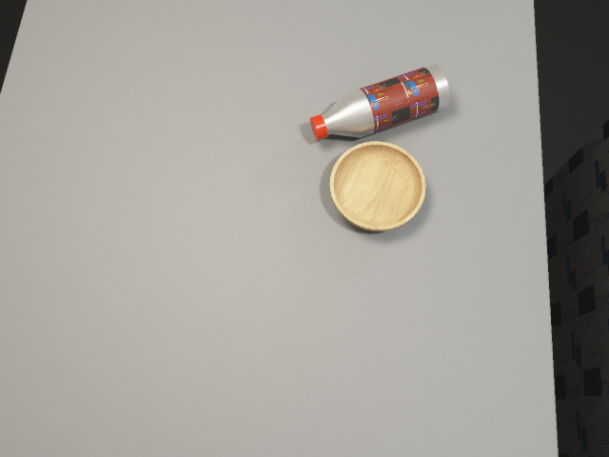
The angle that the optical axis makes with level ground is 71 degrees.
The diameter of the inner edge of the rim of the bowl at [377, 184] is 10.8 centimeters.
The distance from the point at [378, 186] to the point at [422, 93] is 12.6 centimeters.
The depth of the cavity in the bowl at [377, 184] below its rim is 2.6 centimeters.
